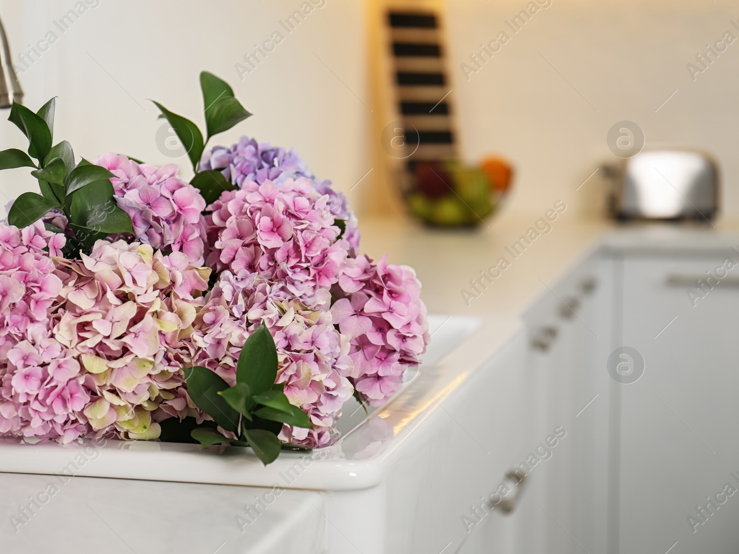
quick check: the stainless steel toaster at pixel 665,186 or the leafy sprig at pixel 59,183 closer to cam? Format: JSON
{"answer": "leafy sprig"}
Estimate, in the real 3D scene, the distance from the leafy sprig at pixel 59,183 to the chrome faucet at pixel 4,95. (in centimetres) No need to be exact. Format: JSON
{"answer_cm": 32}
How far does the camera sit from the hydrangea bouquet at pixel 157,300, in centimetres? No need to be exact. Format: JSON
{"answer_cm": 112}
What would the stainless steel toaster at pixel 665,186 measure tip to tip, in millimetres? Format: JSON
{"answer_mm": 270}
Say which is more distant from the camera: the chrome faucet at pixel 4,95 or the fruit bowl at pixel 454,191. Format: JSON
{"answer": "fruit bowl"}
